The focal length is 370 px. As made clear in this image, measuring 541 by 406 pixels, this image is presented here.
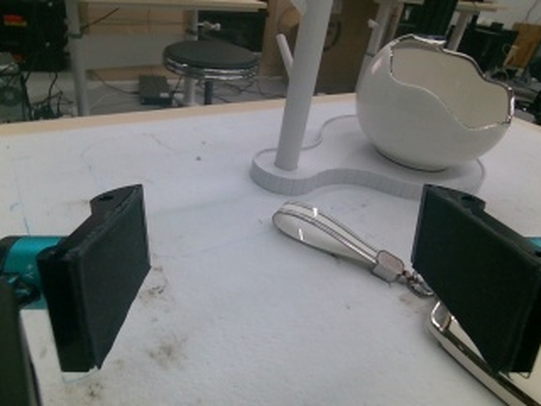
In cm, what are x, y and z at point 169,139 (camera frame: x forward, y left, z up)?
(35.0, 9.8, 6.2)

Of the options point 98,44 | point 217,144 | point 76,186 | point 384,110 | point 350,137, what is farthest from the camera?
point 98,44

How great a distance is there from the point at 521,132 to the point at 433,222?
572 millimetres

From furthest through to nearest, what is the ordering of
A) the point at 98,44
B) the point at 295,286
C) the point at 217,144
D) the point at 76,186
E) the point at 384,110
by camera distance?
the point at 98,44 > the point at 217,144 > the point at 384,110 > the point at 76,186 > the point at 295,286

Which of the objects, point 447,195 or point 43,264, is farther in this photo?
point 447,195

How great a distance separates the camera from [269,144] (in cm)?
37.7

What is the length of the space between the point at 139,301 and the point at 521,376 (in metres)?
0.187

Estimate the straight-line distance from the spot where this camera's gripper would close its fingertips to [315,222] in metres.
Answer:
0.131

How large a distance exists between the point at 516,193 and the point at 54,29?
2549 millimetres

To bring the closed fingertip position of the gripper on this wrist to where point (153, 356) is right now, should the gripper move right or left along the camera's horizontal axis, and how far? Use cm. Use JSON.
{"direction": "left", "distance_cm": 5.7}

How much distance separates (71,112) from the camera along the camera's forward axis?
1.694 metres

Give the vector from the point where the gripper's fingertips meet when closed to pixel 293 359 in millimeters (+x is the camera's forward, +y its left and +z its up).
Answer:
(63, -7, -69)

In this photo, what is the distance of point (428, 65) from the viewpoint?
0.363m

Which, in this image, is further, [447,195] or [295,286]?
[295,286]

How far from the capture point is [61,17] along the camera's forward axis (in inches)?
82.40

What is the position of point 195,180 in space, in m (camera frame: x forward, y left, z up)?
(0.296, 0.062, 0.019)

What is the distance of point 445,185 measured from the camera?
334 mm

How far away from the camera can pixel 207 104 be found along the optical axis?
1.278m

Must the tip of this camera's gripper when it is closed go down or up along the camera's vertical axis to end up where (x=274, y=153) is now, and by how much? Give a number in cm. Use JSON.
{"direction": "up", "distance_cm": 5.1}

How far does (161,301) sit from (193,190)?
0.112m

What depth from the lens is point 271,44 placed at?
270.7cm

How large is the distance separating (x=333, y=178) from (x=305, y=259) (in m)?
0.111

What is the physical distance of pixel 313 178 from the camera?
0.309m

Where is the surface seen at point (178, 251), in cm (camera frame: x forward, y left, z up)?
(22.4, 5.7, -3.0)

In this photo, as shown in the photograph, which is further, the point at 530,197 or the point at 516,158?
the point at 516,158

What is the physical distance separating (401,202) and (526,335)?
26.0cm

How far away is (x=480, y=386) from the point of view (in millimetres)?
183
